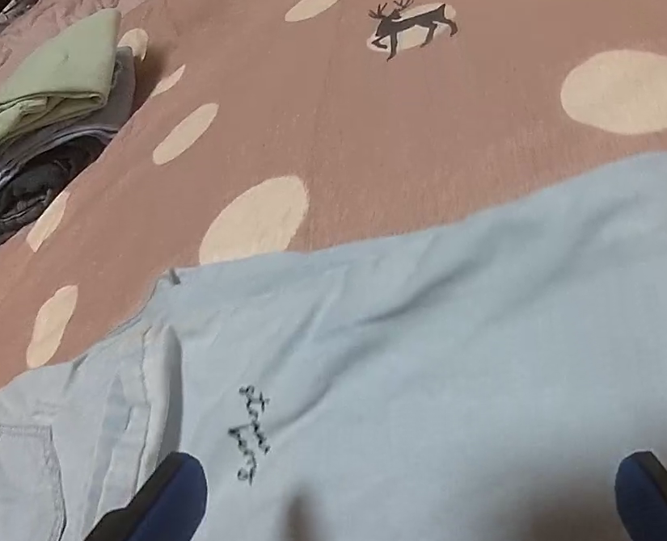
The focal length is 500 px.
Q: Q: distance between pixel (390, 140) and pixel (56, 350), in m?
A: Approx. 0.256 m
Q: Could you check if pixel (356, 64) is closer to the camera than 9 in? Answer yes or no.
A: No
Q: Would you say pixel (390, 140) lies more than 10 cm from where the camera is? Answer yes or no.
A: Yes
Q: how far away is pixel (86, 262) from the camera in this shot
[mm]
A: Approx. 350 mm
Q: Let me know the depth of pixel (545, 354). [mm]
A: Approx. 137 mm
